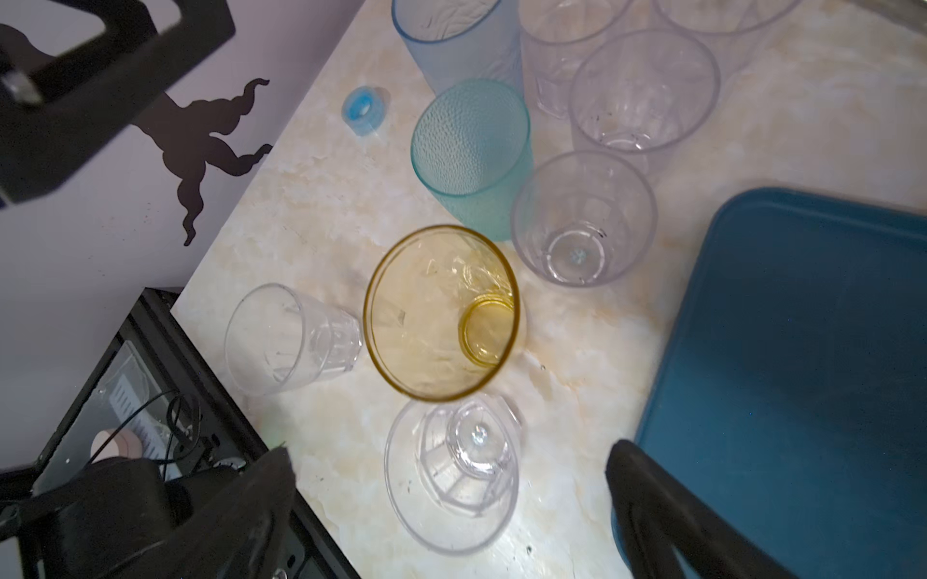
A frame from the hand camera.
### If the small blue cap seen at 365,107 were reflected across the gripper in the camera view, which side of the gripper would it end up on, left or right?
right

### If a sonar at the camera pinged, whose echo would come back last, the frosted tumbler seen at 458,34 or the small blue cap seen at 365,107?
the small blue cap

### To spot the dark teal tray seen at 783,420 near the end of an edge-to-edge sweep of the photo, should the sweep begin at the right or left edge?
left

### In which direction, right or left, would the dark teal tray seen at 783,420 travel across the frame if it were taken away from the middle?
right

